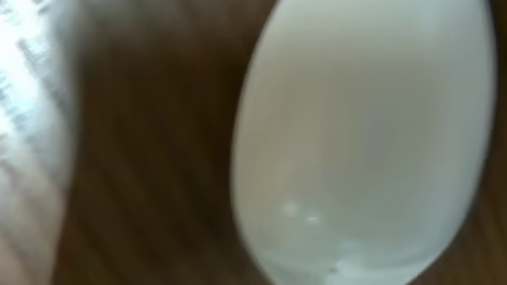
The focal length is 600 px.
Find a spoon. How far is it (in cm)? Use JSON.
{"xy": [366, 106], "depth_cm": 8.7}
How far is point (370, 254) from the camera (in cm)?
9.8
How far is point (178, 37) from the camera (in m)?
0.084
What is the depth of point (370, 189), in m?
0.092
